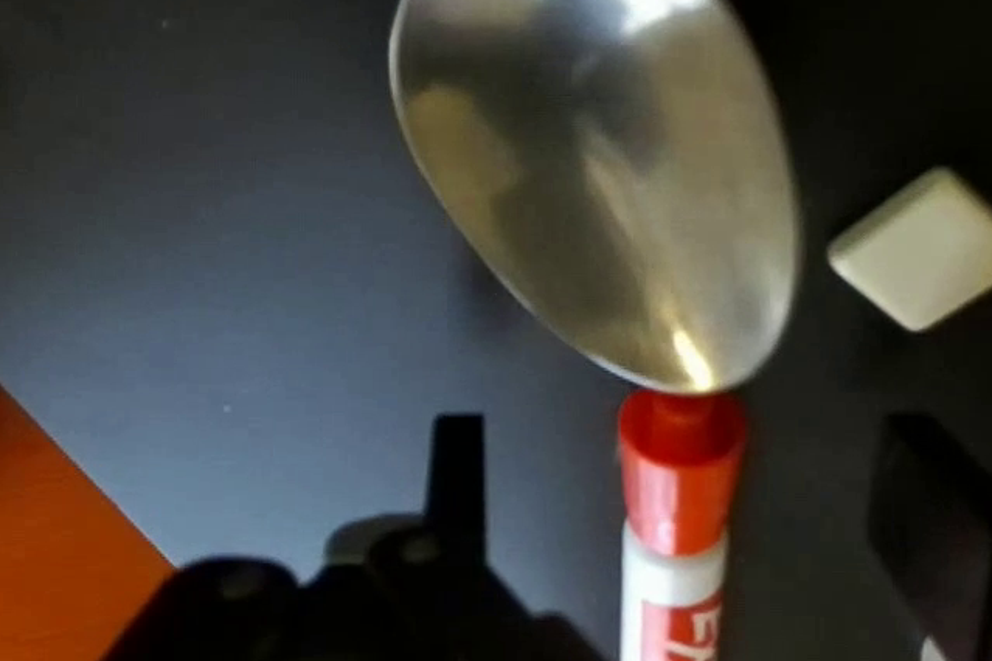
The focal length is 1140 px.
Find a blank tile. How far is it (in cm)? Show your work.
Location: (932, 250)
Edge pixels: (868, 298), (991, 207)
Size in pixels = √((991 − 868)² + (298 − 207)²) = 153 px
Real size ≈ 1.9 cm
Depth = focal length × real size ÷ size in pixels = 1140 × 1.9 ÷ 153 = 14.2 cm
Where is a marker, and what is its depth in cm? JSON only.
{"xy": [676, 579], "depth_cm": 18.4}
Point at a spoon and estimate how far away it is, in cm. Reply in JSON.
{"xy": [598, 143], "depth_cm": 13.2}
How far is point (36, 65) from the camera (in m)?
0.146
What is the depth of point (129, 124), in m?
0.151
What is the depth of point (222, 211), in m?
0.160
